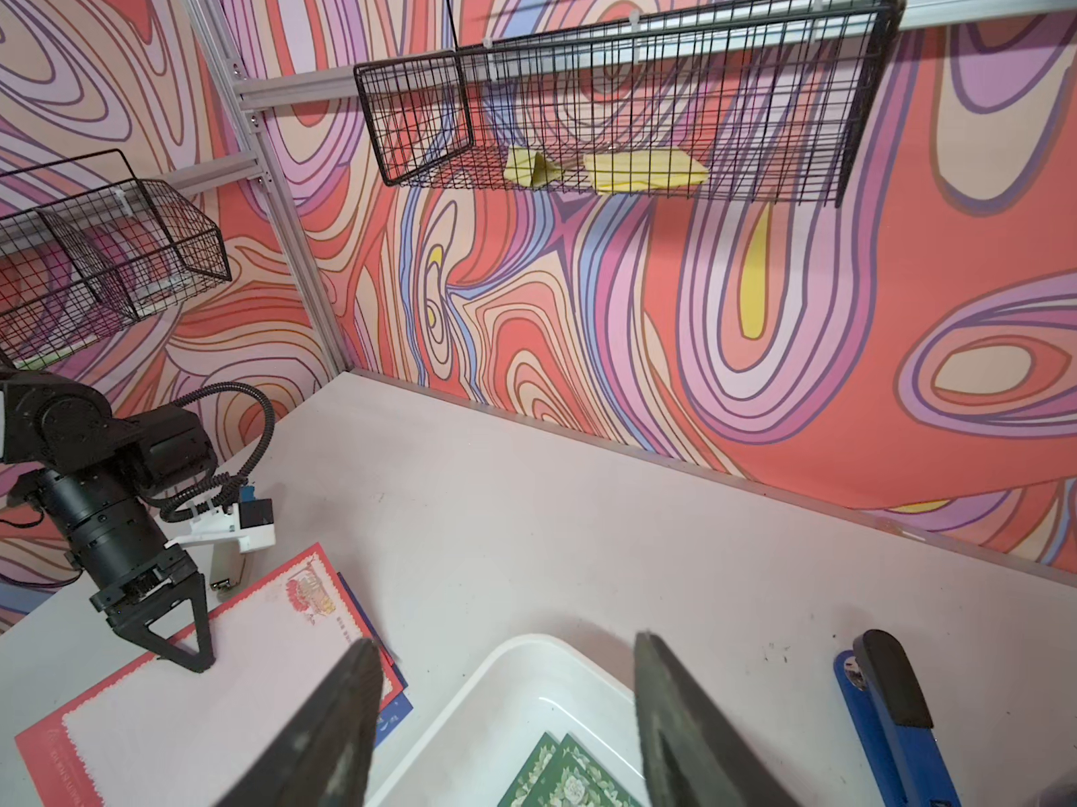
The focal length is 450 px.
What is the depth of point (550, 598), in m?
0.50
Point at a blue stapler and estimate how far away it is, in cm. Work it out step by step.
Location: (884, 699)
Edge pixels: (860, 738), (929, 713)
Size in pixels = √((929 - 860)² + (738 - 713)²) = 73 px
Physical size ≈ 5.7 cm
Depth = focal length · physical size / size in pixels = 450 · 5.7 / 73 = 35.1 cm
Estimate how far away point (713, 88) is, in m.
0.41
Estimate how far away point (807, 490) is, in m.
0.58
